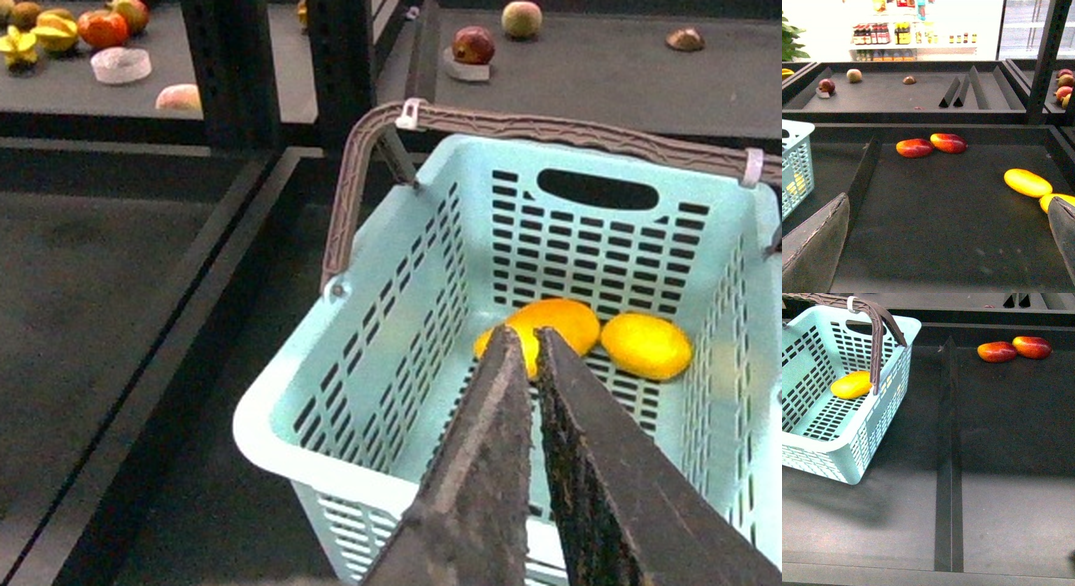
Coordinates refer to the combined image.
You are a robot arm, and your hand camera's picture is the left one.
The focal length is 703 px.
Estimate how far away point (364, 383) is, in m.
0.49
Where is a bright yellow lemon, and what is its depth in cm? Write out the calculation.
Pixel: (649, 345)
Opposite edges: (601, 331), (691, 361)
Apparent size = sqrt((691 - 601)^2 + (361 - 331)^2) = 95 px
Real size: about 8.2 cm
Depth = focal length * real size / apparent size = 703 * 8.2 / 95 = 60.7 cm
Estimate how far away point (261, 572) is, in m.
0.49
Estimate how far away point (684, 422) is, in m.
0.58
